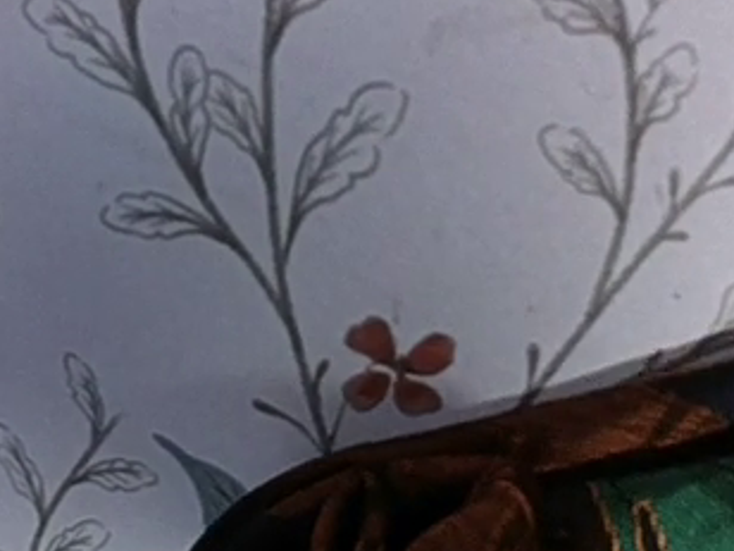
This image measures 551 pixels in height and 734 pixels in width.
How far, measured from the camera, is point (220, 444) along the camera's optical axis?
4.12 inches

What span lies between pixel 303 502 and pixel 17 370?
1.83 inches

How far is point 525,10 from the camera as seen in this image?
81 millimetres

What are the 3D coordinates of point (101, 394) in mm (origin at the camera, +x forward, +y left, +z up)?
(105, 36, -16)

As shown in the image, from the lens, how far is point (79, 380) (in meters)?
0.104

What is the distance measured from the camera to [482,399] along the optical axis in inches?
3.82

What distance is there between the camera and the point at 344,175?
0.294 ft

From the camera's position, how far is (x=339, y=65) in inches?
3.36

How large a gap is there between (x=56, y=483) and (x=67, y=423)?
0.012 meters

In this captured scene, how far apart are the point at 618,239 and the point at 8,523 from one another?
99 mm

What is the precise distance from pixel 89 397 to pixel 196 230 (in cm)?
3.0

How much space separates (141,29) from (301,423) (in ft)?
0.170

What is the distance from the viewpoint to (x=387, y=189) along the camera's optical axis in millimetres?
90

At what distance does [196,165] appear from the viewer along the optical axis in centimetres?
9.1

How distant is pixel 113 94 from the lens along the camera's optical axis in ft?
0.294

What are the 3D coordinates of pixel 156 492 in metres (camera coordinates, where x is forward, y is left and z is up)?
(0.109, 0.030, -0.031)

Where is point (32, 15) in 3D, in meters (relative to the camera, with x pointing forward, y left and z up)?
(0.087, 0.039, 0.031)
